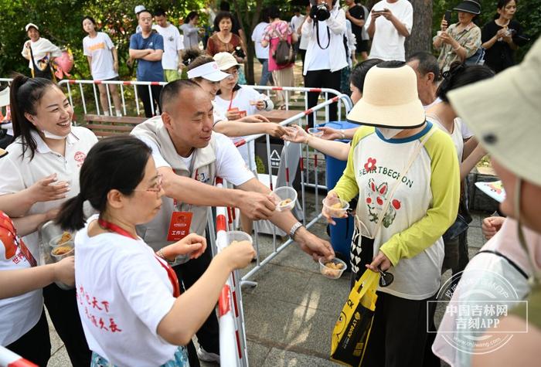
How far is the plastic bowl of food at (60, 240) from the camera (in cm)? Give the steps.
Endpoints: (49, 242), (74, 234)
Real span ≈ 13.6 cm
Span in the image = sqrt((74 - 49)^2 + (242 - 234)^2) = 26 px
Focal length ≈ 420 px
Depth = focal length * real span / span in the image = 420 * 13.6 / 26 = 219.7 cm
